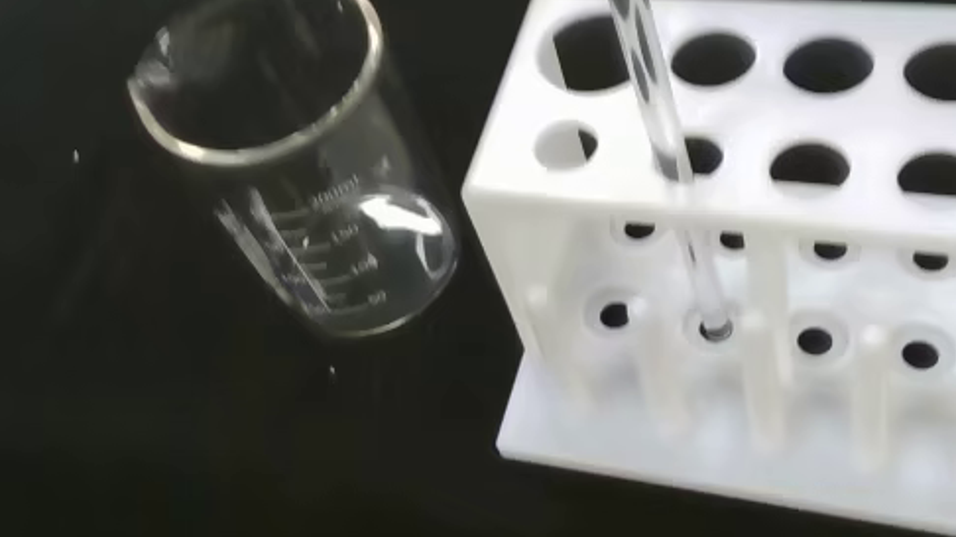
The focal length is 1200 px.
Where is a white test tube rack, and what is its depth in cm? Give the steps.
Pixel: (868, 366)
Edge pixels: (815, 508), (834, 3)
Size in pixels = √((834 - 815)² + (508 - 3)²) = 505 px
Physical size ≈ 13.0 cm
Depth = focal length · physical size / size in pixels = 1200 · 13.0 / 505 = 30.9 cm
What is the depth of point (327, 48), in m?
0.348
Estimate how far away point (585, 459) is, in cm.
33.2
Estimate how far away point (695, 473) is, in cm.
32.3
